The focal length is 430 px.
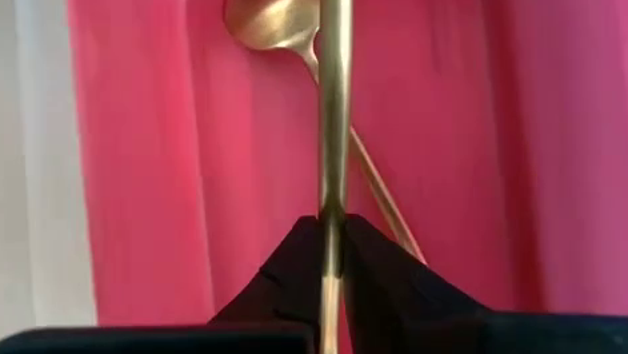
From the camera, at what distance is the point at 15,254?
0.158 meters

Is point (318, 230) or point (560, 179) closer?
point (318, 230)

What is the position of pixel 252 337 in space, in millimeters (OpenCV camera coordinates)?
(-5, 13, 35)

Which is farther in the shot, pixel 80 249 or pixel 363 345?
pixel 80 249

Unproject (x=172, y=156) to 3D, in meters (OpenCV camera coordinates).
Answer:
(-0.052, -0.007, 0.157)

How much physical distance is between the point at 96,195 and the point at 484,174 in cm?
14.2

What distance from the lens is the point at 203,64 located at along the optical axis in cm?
15.6

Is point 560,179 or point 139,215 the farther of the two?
point 139,215

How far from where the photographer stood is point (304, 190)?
157 millimetres

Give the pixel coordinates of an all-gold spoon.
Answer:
(336,67)

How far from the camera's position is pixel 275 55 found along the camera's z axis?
15.6 cm

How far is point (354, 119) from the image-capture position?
0.511ft

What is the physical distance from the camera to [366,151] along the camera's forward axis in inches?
6.11

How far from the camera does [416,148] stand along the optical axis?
15.6 centimetres

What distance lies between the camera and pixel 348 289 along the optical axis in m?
0.086

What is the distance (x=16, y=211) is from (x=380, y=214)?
0.136 m

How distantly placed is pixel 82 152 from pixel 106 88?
26 mm

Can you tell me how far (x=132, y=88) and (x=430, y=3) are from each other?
0.113 meters
